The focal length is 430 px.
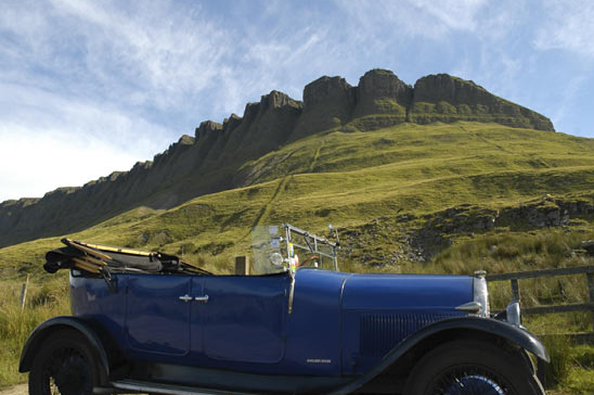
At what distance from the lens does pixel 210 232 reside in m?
62.3

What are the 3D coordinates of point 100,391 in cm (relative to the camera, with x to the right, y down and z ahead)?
(-171, 169, 381)

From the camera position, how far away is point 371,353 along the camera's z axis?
3.42 metres

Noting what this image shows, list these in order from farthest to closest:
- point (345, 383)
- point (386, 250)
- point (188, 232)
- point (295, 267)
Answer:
point (188, 232) → point (386, 250) → point (295, 267) → point (345, 383)

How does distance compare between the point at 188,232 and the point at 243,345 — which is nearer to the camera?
the point at 243,345

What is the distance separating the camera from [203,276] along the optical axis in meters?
3.96

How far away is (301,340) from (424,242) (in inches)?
997

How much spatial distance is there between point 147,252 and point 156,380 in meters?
1.94

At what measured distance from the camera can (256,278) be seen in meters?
3.82

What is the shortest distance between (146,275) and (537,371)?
351 cm

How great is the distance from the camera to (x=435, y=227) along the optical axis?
29379mm

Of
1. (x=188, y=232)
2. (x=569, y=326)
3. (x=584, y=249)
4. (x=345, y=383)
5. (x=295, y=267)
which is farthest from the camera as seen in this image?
(x=188, y=232)

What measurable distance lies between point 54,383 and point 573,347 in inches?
260

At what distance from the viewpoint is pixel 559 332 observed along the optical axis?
664 centimetres

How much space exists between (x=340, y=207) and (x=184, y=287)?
44.7 m

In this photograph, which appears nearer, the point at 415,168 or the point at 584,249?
the point at 584,249

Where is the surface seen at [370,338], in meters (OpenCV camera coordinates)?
(0.58, 1.12, 3.43)

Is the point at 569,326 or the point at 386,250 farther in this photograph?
the point at 386,250

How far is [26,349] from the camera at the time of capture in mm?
4239

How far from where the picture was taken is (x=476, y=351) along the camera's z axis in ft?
9.61

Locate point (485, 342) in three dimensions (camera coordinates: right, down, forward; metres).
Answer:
(1.31, 1.00, 2.97)

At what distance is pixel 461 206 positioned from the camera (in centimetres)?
3298

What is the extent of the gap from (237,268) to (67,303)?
5.26 metres
